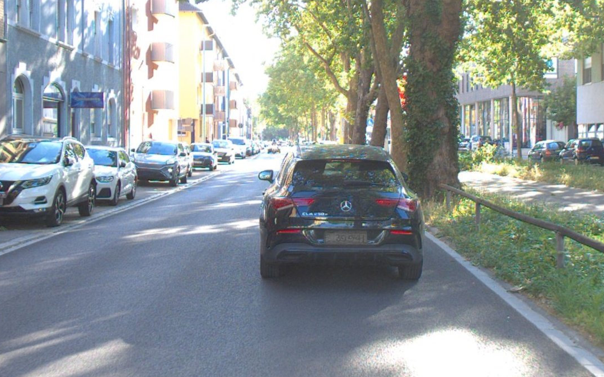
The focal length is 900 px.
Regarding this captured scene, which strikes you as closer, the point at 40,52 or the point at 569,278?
the point at 569,278

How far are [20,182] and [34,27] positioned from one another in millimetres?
16687

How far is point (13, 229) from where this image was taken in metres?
16.5

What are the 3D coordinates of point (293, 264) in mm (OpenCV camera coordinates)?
(-88, 711, 8945)

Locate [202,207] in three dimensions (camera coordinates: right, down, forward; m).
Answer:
(-2.38, 0.43, 21.69)

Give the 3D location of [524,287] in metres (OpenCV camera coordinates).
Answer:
(2.31, 0.98, 9.42)

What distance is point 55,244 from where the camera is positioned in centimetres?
1418

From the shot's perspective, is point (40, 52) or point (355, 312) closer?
point (355, 312)

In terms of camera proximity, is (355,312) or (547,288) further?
(547,288)

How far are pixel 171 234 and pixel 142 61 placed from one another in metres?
37.6

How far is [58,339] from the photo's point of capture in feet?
23.7

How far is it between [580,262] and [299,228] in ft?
9.82

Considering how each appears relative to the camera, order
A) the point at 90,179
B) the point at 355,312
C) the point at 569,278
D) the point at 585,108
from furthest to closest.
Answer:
the point at 585,108 → the point at 90,179 → the point at 569,278 → the point at 355,312

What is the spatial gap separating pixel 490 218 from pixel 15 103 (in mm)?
19320

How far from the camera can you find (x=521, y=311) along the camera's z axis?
8.34 m

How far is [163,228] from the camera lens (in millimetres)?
16138

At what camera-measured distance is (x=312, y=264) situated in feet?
29.5

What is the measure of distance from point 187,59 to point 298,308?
238ft

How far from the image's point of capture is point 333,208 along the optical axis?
8.86m

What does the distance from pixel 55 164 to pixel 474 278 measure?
9.67 meters

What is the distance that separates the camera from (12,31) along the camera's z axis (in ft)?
93.6

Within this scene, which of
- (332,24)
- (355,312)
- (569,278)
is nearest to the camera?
(355,312)

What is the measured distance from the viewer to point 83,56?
37669 millimetres
